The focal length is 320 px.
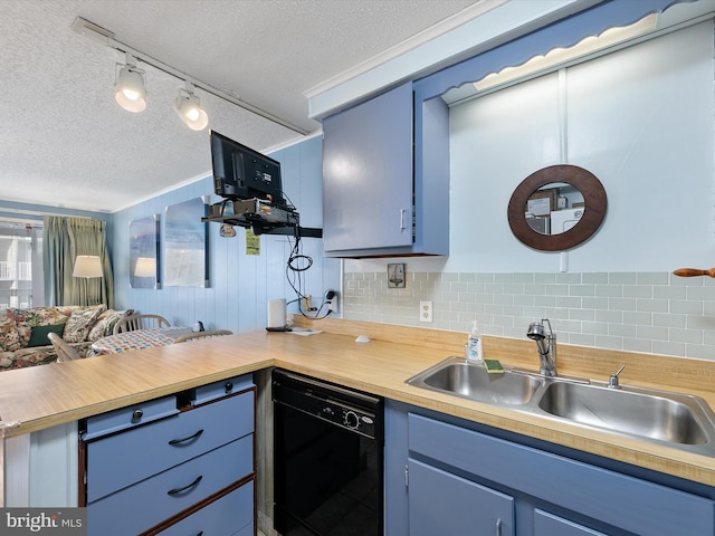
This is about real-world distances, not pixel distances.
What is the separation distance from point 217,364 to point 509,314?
133 centimetres

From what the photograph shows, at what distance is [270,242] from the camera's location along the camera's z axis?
2.56m

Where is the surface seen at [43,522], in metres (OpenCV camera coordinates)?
(-0.89, 0.72, 0.90)

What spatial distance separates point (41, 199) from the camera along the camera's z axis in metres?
4.34

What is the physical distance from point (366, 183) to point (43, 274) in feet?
17.8

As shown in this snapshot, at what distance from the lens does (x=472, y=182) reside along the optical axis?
62.2 inches

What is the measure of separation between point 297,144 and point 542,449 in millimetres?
2340

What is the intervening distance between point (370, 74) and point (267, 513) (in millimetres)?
2209

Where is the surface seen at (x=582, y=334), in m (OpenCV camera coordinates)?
(0.91, 0.27, 1.28)

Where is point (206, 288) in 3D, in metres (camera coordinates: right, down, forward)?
(-1.53, 0.21, 3.19)

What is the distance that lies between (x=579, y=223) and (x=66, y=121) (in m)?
3.05

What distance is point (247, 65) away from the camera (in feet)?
5.15

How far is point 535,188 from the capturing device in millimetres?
1394

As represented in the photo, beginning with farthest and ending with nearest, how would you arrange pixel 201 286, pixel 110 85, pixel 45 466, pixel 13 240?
pixel 13 240, pixel 201 286, pixel 110 85, pixel 45 466

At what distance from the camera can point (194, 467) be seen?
120 cm

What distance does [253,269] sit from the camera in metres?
2.72

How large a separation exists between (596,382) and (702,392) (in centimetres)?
29

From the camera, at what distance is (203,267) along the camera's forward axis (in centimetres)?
317

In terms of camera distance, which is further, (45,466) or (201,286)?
(201,286)

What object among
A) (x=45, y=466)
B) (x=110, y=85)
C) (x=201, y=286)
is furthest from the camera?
(x=201, y=286)

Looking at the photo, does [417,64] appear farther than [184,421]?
Yes

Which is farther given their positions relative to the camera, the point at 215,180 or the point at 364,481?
the point at 215,180

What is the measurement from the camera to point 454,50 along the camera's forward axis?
4.24ft
